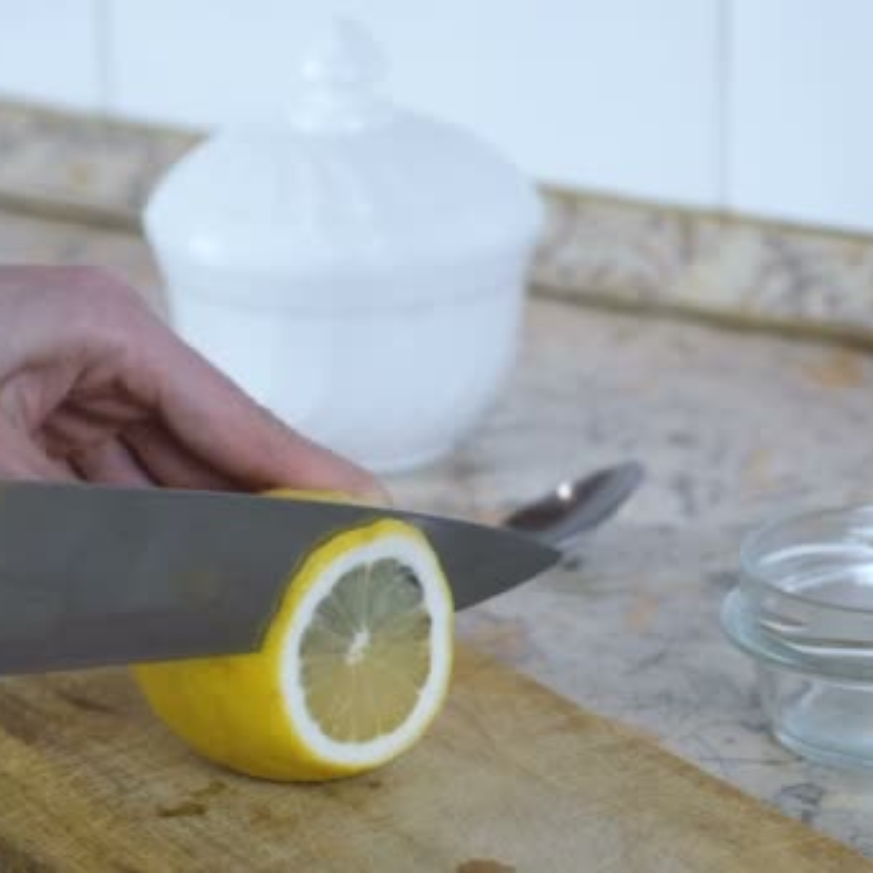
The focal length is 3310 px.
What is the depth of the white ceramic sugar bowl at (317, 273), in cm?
98.0
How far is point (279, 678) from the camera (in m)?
0.80
